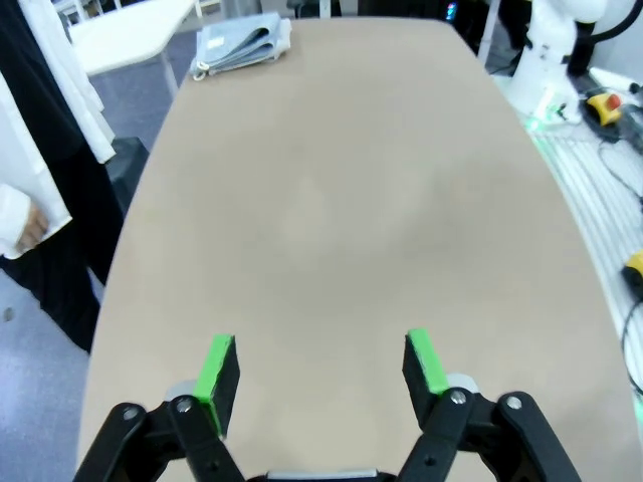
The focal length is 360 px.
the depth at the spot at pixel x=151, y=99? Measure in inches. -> 86.9 inches
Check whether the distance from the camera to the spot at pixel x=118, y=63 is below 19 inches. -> no
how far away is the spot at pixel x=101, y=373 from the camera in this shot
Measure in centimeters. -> 31.9 centimeters
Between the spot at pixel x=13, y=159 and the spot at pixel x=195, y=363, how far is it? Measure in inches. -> 17.9 inches
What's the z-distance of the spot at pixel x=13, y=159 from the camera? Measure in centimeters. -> 41.8 centimeters
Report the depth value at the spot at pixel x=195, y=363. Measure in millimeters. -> 328 millimeters
